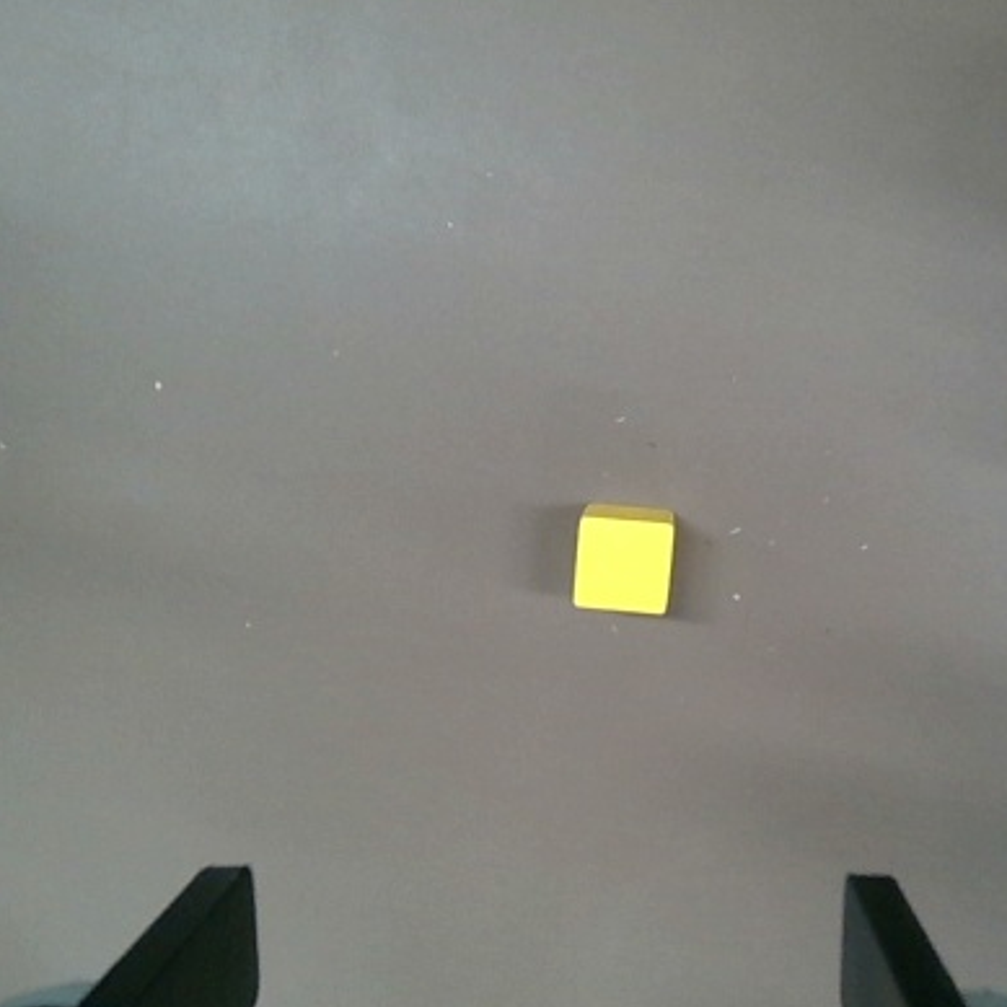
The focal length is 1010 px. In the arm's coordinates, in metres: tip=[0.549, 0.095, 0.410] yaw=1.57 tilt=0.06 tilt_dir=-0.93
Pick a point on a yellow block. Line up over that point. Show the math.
Yellow block: pixel (627, 544)
Going straight down, the gripper lands at: (633, 542)
Error right in the image: about -0.003 m
Error up in the image: about -0.002 m
Image right, in the arm's axes = (cos(yaw), sin(yaw)) = (cos(1.57), sin(1.57)) = (0.001, 1.000)
Image up, in the arm's axes = (-sin(yaw), cos(yaw)) = (-1.000, 0.001)
Move = error right * image right + error up * image up = -0.003 * (0.001, 1.000) + (-0.002) * (-1.000, 0.001) = (0.002, -0.003) m
Goal = tip + move = (0.549, 0.095) + (0.002, -0.003) = (0.551, 0.092) m
Distance to move = sqrt(0.002^2 + (-0.003)^2) = 0.004 m
Already lined up (within 0.02 m)? 0.004 < 0.02, so yes
